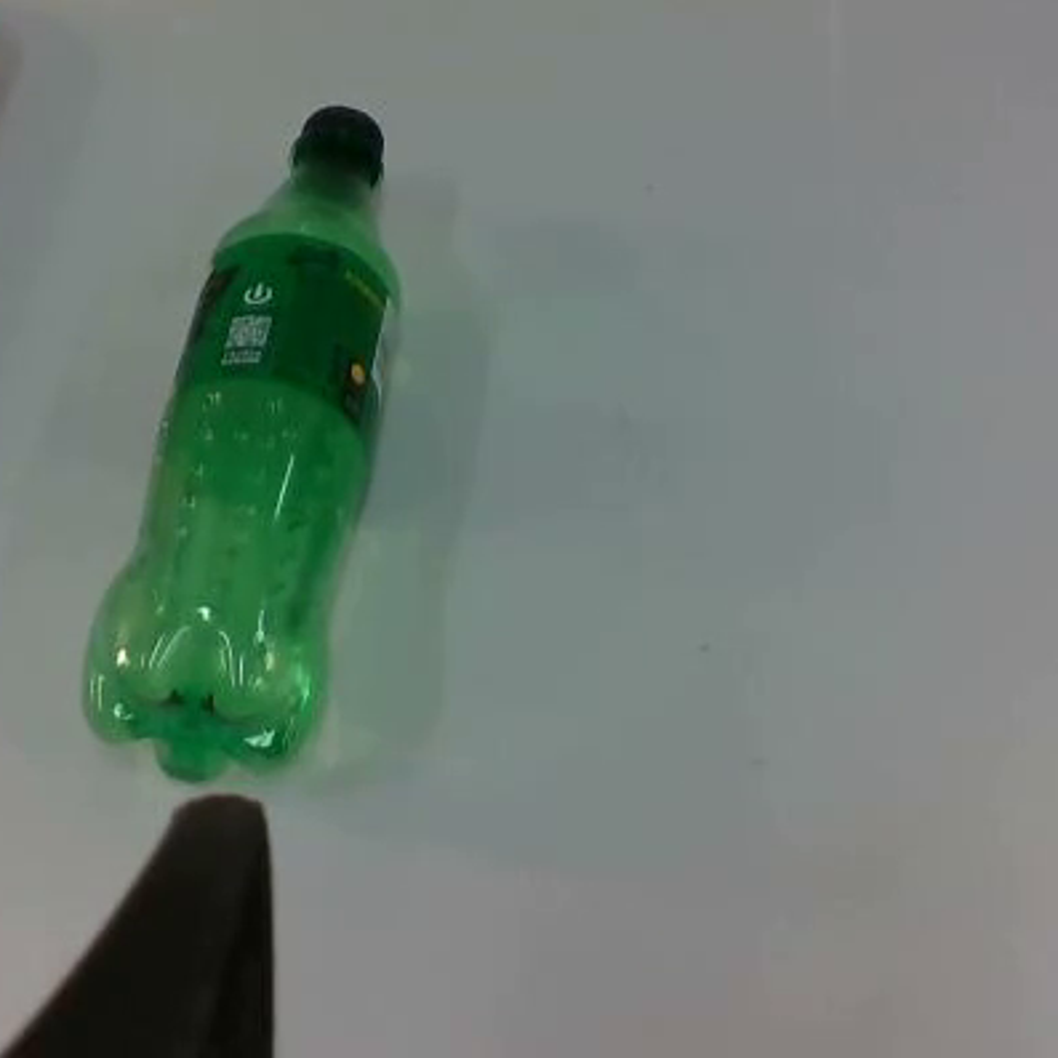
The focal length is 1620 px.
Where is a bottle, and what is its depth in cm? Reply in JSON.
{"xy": [203, 664], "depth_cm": 40.9}
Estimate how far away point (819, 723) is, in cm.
44.5
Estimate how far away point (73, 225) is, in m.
0.58
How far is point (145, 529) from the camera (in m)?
0.45
